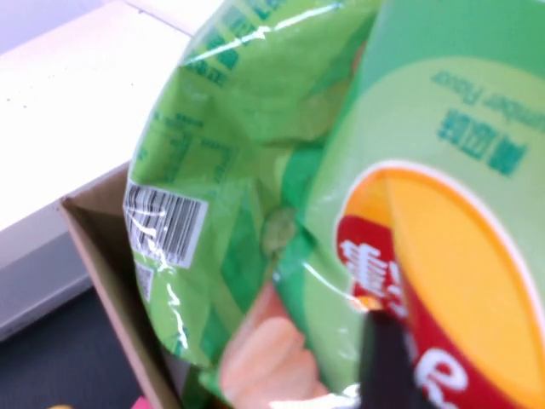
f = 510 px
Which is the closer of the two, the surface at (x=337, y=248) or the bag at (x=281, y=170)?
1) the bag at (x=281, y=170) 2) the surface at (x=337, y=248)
2) the surface at (x=337, y=248)

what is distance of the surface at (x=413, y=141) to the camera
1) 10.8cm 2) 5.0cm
1) 10.8cm

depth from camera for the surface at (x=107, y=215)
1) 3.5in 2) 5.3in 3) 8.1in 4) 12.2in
4) 12.2in

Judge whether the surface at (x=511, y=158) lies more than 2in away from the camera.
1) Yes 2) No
1) Yes

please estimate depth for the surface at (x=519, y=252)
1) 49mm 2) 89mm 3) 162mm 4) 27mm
2) 89mm

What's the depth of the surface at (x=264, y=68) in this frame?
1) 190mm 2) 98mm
1) 190mm

